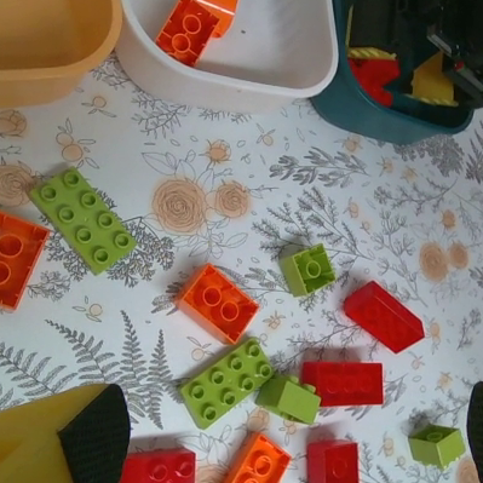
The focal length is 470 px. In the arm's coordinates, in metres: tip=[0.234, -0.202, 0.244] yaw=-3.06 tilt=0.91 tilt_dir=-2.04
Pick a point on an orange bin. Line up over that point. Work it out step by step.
Orange bin: at (13, 40)
Where the gripper would land: (81, 383)
Error right in the picture: about -0.064 m
Error up in the picture: about 0.207 m
Picture right, in the arm's axes = (cos(yaw), sin(yaw)) = (cos(-3.06), sin(-3.06)) = (-0.997, -0.082)
Picture up, in the arm's axes = (-sin(yaw), cos(yaw)) = (0.082, -0.997)
Move = error right * picture right + error up * picture up = -0.064 * (-0.997, -0.082) + 0.207 * (0.082, -0.997) = (0.081, -0.201) m
New position = tip + move = (0.234, -0.202) + (0.081, -0.201) = (0.315, -0.403) m
Length of the move = sqrt(0.081^2 + (-0.201)^2) = 0.217 m
Already lined up (within 0.02 m)? 0.217 >= 0.02, so no
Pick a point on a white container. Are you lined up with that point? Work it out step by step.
White container: at (275, 58)
Where the gripper would land: (81, 383)
Error right in the picture: about 0.125 m
Error up in the picture: about 0.265 m
Picture right, in the arm's axes = (cos(yaw), sin(yaw)) = (cos(-3.06), sin(-3.06)) = (-0.997, -0.082)
Picture up, in the arm's axes = (-sin(yaw), cos(yaw)) = (0.082, -0.997)
Move = error right * picture right + error up * picture up = 0.125 * (-0.997, -0.082) + 0.265 * (0.082, -0.997) = (-0.103, -0.274) m
New position = tip + move = (0.234, -0.202) + (-0.103, -0.274) = (0.131, -0.476) m
Length of the move = sqrt((-0.103)^2 + (-0.274)^2) = 0.293 m
Lined up (within 0.02 m)? 0.293 >= 0.02, so no
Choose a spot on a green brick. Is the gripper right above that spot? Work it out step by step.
Green brick: at (68, 200)
Where the gripper would land: (81, 383)
Error right in the picture: about -0.021 m
Error up in the picture: about 0.107 m
Picture right, in the arm's axes = (cos(yaw), sin(yaw)) = (cos(-3.06), sin(-3.06)) = (-0.997, -0.082)
Picture up, in the arm's axes = (-sin(yaw), cos(yaw)) = (0.082, -0.997)
Move = error right * picture right + error up * picture up = -0.021 * (-0.997, -0.082) + 0.107 * (0.082, -0.997) = (0.030, -0.105) m
New position = tip + move = (0.234, -0.202) + (0.030, -0.105) = (0.264, -0.307) m
Length of the move = sqrt(0.030^2 + (-0.105)^2) = 0.109 m
Lined up (within 0.02 m)? 0.109 >= 0.02, so no
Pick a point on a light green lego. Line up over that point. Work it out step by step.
Light green lego: at (306, 270)
Where the gripper would land: (81, 383)
Error right in the picture: about 0.146 m
Error up in the picture: about 0.079 m
Picture right, in the arm's axes = (cos(yaw), sin(yaw)) = (cos(-3.06), sin(-3.06)) = (-0.997, -0.082)
Picture up, in the arm's axes = (-sin(yaw), cos(yaw)) = (0.082, -0.997)
Move = error right * picture right + error up * picture up = 0.146 * (-0.997, -0.082) + 0.079 * (0.082, -0.997) = (-0.139, -0.091) m
New position = tip + move = (0.234, -0.202) + (-0.139, -0.091) = (0.095, -0.293) m
Length of the move = sqrt((-0.139)^2 + (-0.091)^2) = 0.166 m
Already lined up (within 0.02 m)? 0.166 >= 0.02, so no
